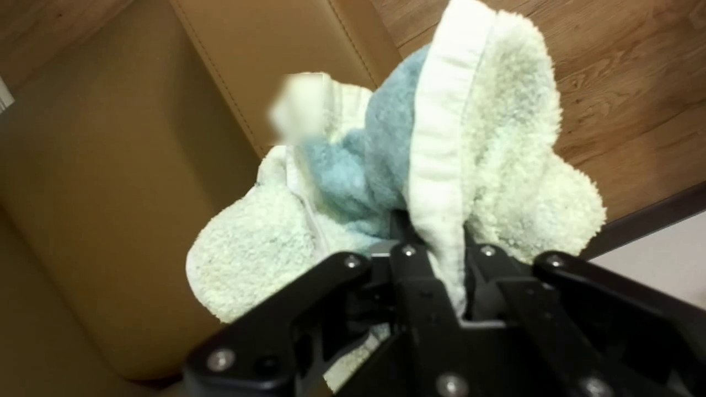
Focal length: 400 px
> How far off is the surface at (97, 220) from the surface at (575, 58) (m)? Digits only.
0.934
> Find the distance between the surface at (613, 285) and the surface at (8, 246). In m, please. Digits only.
0.810
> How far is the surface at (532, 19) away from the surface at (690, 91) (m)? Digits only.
0.345
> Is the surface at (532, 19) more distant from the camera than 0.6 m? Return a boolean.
true
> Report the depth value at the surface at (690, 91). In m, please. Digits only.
0.815
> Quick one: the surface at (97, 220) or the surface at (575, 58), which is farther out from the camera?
surface at (575, 58)
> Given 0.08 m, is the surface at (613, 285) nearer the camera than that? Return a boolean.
false
